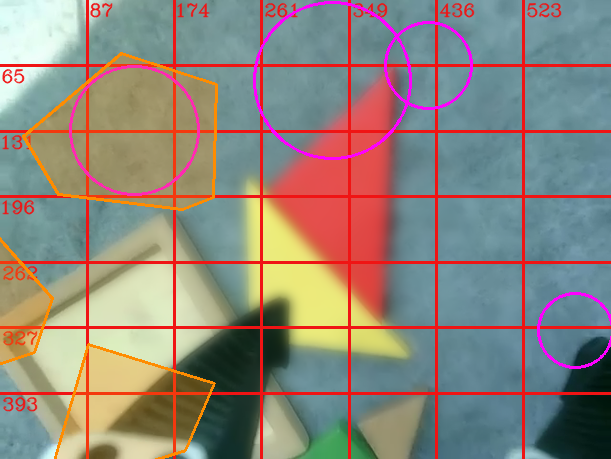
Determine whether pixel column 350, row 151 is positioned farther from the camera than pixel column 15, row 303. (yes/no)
no
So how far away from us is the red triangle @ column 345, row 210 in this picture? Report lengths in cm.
16.9
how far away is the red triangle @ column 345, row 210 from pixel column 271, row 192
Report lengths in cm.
3.1
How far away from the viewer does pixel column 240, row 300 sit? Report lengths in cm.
19.3
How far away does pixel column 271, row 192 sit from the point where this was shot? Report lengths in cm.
17.4
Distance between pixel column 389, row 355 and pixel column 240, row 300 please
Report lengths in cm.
6.9
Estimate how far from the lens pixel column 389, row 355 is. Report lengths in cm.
17.3
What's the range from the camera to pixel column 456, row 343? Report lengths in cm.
17.5
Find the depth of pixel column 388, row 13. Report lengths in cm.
15.7
